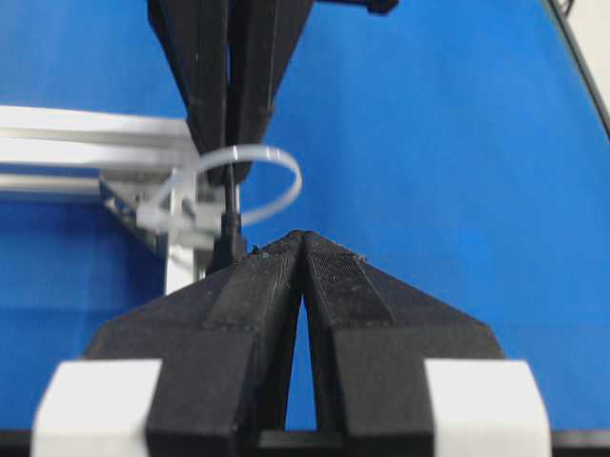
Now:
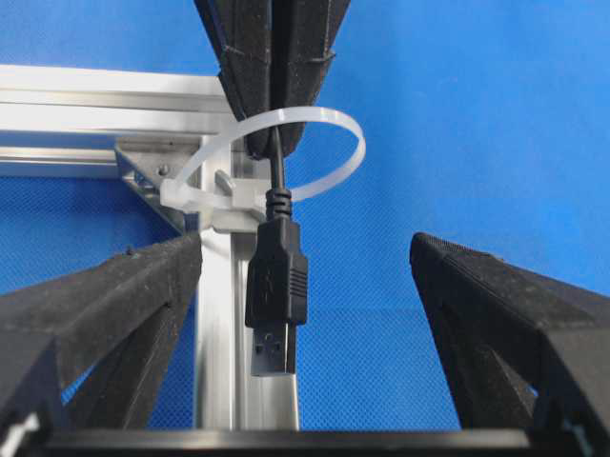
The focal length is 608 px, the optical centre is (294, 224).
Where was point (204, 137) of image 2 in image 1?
[173, 169]
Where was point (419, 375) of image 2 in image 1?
hidden
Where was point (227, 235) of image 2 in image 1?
[190, 250]
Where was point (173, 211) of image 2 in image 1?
[146, 232]
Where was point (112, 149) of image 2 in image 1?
[97, 179]
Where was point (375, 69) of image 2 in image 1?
[322, 112]
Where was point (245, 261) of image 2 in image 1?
[204, 271]
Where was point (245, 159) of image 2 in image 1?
[207, 189]
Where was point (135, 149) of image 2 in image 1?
[116, 179]
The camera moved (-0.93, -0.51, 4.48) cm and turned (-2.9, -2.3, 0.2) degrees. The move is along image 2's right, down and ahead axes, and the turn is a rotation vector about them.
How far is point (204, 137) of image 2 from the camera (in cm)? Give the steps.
In image 1: (173, 169)
Lens distortion: small
With the camera's turn undone = (173, 169) rotated by (2.9, 2.3, -0.2) degrees = (197, 139)
Shift in x = 197 − 204 = -7 px, too small to triangulate
Depth ≈ 21.5 cm
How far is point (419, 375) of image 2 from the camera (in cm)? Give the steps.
In image 1: hidden, so can't triangulate
Depth ≈ 20.8 cm
